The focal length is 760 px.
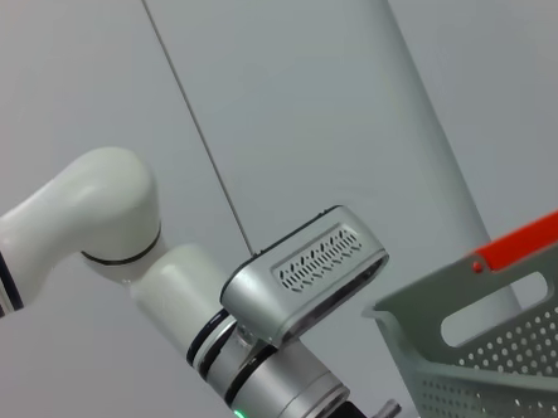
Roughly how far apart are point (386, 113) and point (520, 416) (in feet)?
1.911

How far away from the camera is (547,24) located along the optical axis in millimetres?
736

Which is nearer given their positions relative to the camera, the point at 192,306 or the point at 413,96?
the point at 192,306

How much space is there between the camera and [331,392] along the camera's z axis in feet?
1.514

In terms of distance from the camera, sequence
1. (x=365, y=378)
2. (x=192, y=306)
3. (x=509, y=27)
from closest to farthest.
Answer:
(x=192, y=306)
(x=509, y=27)
(x=365, y=378)

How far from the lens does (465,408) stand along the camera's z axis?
47.7 centimetres

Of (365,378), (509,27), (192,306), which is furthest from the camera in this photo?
(365,378)

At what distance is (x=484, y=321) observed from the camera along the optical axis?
3.149 feet

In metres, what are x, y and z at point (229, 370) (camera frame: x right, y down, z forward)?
(-0.030, 0.098, 0.469)

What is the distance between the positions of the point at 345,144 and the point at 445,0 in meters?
0.205

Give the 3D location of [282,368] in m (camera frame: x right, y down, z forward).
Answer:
(0.002, 0.096, 0.464)

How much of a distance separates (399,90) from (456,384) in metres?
0.556

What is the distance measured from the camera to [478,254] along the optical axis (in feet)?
2.124

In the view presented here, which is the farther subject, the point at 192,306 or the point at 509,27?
the point at 509,27

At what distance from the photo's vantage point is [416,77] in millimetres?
965

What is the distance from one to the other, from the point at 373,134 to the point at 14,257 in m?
0.561

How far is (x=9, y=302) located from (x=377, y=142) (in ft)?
1.856

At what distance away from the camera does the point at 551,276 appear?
655mm

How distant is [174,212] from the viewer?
0.871m

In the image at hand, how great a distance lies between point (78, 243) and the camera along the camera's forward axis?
0.490 meters

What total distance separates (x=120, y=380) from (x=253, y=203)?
24.6 centimetres

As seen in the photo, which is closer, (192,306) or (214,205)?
(192,306)

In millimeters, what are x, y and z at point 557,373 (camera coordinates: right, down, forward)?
(235, 138, 645)
